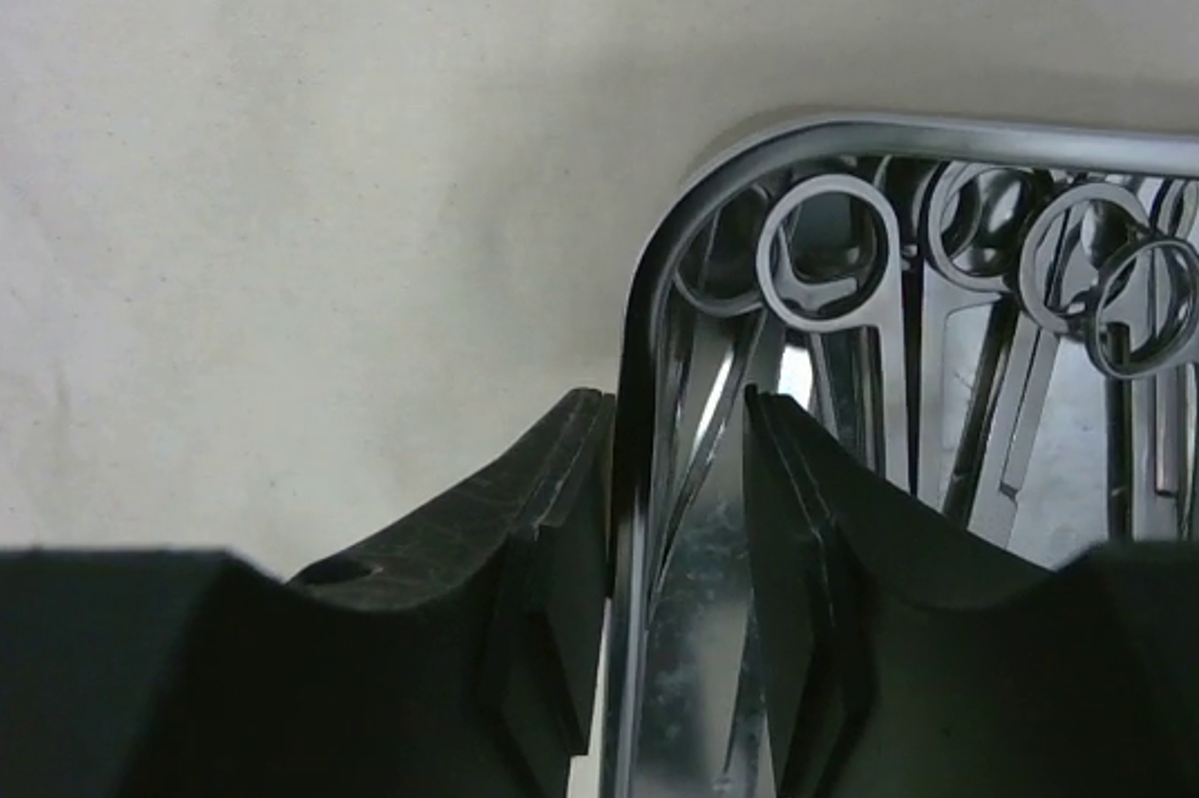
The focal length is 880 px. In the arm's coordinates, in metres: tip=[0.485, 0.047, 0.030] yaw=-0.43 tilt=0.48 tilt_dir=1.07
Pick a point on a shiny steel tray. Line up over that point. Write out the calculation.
Shiny steel tray: pixel (1090, 135)
Going straight down, the gripper lands at: (664, 398)
Offset right in the image ≈ 0.073 m
Offset up in the image ≈ 0.041 m
Image right, in the arm's axes = (cos(yaw), sin(yaw)) = (cos(-0.43), sin(-0.43)) = (0.909, -0.417)
Image up, in the arm's axes = (-sin(yaw), cos(yaw)) = (0.417, 0.909)
Move = offset right × image right + offset up × image up = 0.073 × (0.909, -0.417) + 0.041 × (0.417, 0.909) = (0.083, 0.007) m
New position = tip + move = (0.485, 0.047) + (0.083, 0.007) = (0.568, 0.054) m
Distance to move = √(0.083² + 0.007²) = 0.083 m
Lined up before the move (within 0.02 m)? 0.083 ≥ 0.02, so no
